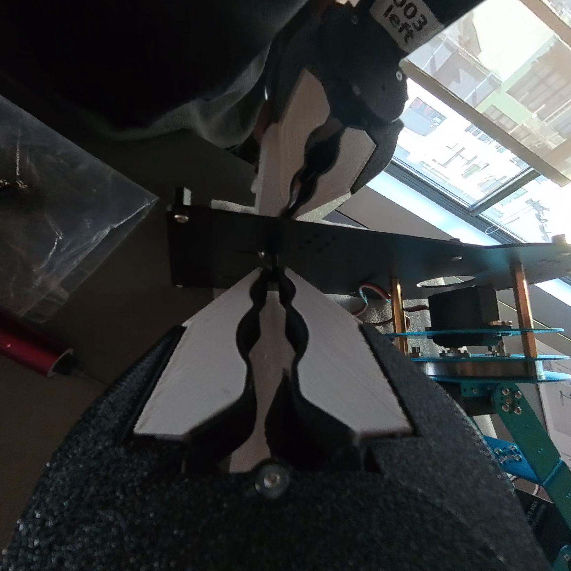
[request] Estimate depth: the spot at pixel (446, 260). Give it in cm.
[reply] 17.4 cm
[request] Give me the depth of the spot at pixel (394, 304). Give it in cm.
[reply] 20.5 cm
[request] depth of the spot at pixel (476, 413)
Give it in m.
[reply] 0.188 m
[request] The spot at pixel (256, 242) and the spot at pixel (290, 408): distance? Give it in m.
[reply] 0.136 m
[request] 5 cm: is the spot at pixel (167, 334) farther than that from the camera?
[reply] yes
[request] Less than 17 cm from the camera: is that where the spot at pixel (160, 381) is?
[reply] yes
